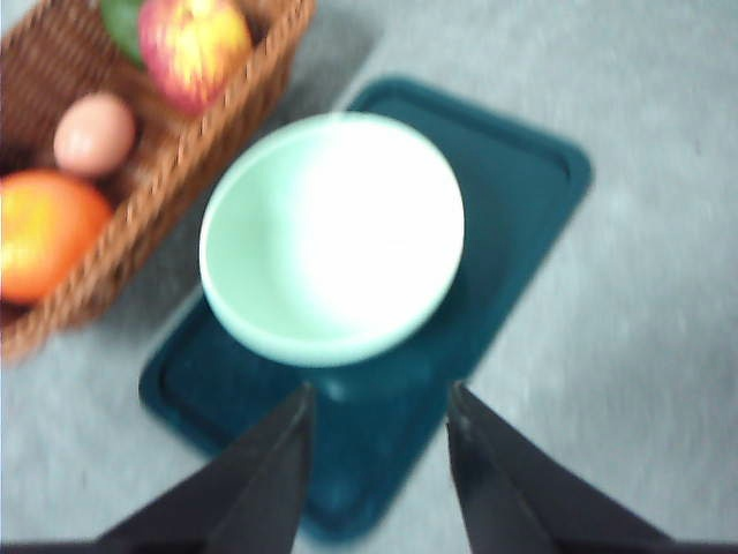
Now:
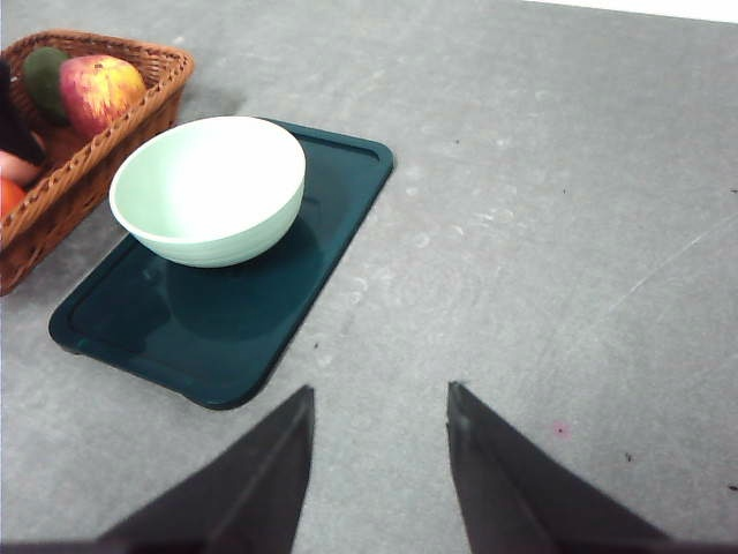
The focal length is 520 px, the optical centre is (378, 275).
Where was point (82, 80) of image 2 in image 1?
[166, 36]
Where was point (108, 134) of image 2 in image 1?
[200, 135]
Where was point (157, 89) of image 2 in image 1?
[263, 53]
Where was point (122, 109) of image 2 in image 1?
[219, 81]
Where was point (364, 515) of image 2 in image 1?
out of view
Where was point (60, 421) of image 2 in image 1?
hidden
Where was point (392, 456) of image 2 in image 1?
out of view
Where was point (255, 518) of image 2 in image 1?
on the gripper
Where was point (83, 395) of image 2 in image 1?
hidden
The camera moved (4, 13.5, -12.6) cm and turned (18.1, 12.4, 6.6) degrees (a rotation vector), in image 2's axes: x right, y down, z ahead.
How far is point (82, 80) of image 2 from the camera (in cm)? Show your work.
Same point in image 1: (166, 36)
Lens distortion: small
With the camera's turn undone = (166, 36) rotated by (-18.1, -12.4, -6.6) degrees = (27, 231)
Disparity in y = 231 - 80 = 151 px
Pixels from centre = 231 - 275 = -44 px
Depth = (focal length × move down - pixels from centre × move ahead) / disparity = (520 × 13.5 - (-44) × (-12.6)) / 151 = (7020 - 554.4) / 151 = 6465.6 / 151 = 42.8 cm
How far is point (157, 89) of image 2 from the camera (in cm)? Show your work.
Same point in image 1: (263, 53)
Lens distortion: small
With the camera's turn undone = (263, 53) rotated by (-18.1, -12.4, -6.6) degrees = (135, 241)
Disparity in y = 241 - 89 = 152 px
Pixels from centre = 241 - 275 = -34 px
Depth = (focal length × move down - pixels from centre × move ahead) / disparity = (520 × 13.5 - (-34) × (-12.6)) / 152 = (7020 - 428.4) / 152 = 6591.6 / 152 = 43.4 cm
